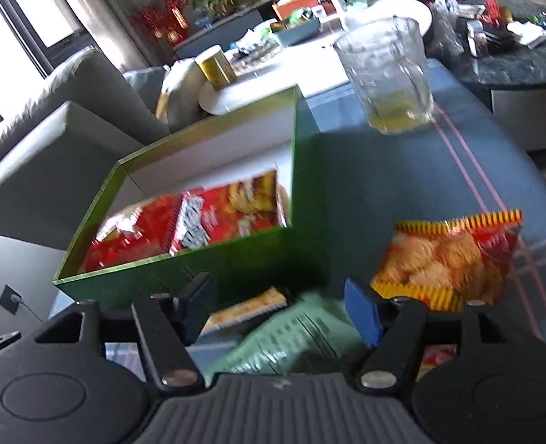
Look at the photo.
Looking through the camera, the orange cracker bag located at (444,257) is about 7 inches away.
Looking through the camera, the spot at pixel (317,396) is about 2 inches away.
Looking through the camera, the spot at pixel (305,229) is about 9 inches away.
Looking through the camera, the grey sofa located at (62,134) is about 20 inches away.
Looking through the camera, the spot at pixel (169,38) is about 83 inches away.
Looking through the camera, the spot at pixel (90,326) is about 3 inches away.
